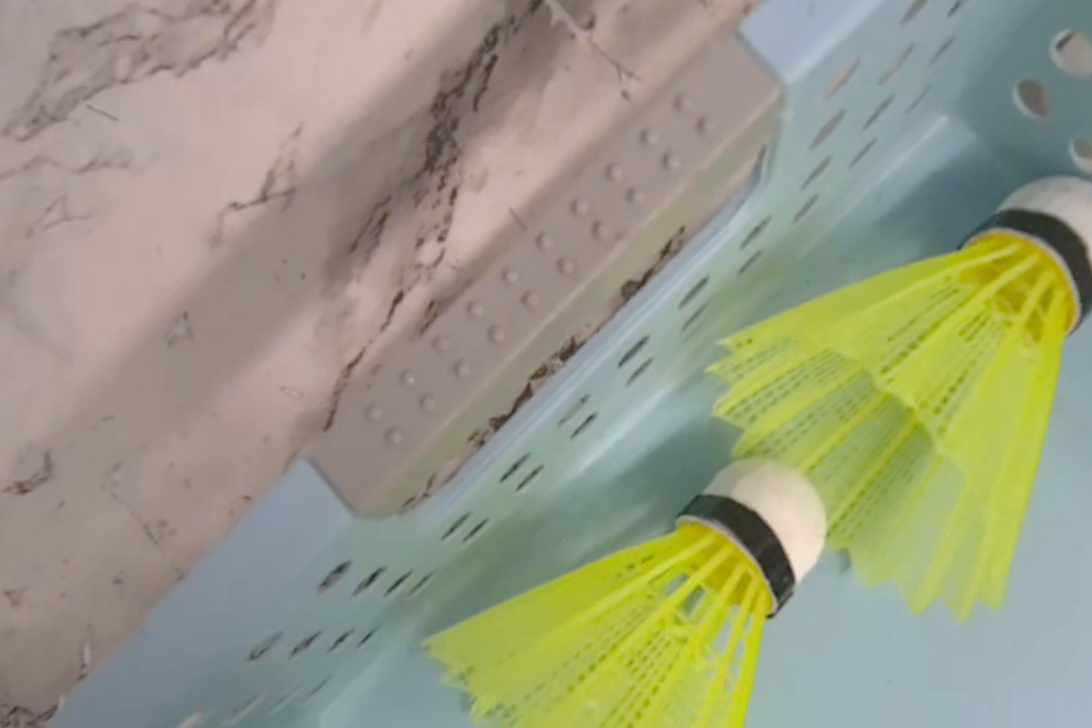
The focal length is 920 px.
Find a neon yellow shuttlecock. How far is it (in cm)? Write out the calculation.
Pixel: (891, 383)
Edges: (780, 315), (1050, 413)
Apparent size = √((1050 − 780)² + (413 − 315)²) = 287 px
Real size ≈ 5.1 cm
Distance from the camera = focal length × real size / apparent size = 920 × 5.1 / 287 = 16.3 cm
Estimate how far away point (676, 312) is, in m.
0.17
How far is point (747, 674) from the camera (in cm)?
17.5
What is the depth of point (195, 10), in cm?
22.0
